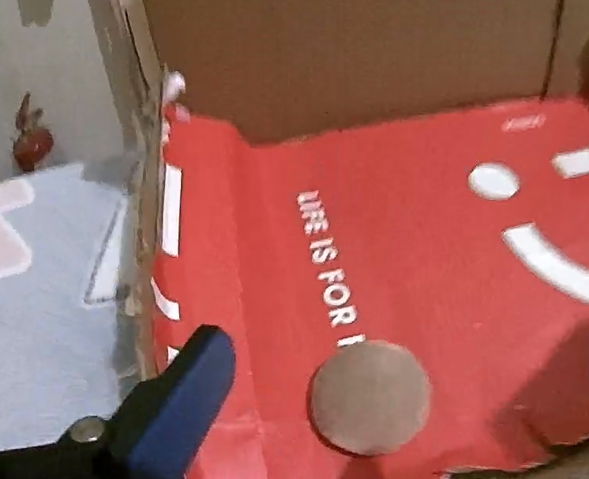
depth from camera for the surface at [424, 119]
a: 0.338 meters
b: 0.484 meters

a

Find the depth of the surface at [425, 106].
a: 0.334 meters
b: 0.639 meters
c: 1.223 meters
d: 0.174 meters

a

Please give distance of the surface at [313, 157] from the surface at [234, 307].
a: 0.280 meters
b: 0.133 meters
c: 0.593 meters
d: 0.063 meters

b

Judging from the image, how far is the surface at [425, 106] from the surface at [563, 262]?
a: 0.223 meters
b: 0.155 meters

b

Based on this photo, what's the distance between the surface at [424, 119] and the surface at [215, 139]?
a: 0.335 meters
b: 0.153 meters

b

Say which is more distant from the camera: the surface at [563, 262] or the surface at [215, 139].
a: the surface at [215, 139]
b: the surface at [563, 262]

a

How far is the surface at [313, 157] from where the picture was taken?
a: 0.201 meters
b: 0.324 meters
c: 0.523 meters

b

